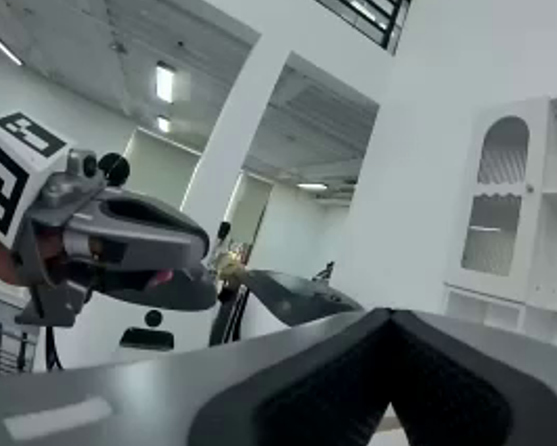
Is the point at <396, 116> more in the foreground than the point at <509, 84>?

no

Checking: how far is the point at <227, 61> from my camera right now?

2.76 meters

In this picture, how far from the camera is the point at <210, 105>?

4.04 meters

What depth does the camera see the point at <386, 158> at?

1.84 meters

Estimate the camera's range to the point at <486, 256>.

0.80 meters

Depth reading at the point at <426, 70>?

1.67 meters

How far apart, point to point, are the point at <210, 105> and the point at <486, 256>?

3.91 meters

